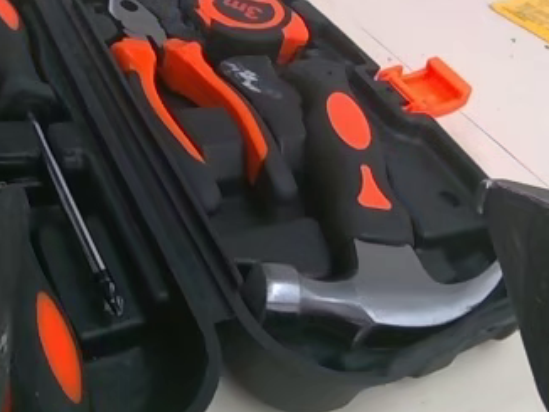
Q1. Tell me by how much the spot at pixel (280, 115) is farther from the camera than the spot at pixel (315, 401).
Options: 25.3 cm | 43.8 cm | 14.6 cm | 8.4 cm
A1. 8.4 cm

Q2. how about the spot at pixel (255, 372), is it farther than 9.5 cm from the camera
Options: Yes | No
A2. Yes

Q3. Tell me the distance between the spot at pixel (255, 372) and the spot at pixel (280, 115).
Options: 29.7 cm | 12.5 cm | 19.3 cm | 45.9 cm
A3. 12.5 cm

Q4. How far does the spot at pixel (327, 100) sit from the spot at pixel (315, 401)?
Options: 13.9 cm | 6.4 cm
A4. 13.9 cm

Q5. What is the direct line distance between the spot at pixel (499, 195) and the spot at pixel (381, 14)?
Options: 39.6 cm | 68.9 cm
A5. 39.6 cm

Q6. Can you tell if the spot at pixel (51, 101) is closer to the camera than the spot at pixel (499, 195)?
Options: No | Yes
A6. No

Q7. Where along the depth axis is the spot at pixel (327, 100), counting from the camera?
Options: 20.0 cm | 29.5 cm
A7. 29.5 cm

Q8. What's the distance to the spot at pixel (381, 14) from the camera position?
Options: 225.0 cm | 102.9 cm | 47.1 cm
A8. 47.1 cm

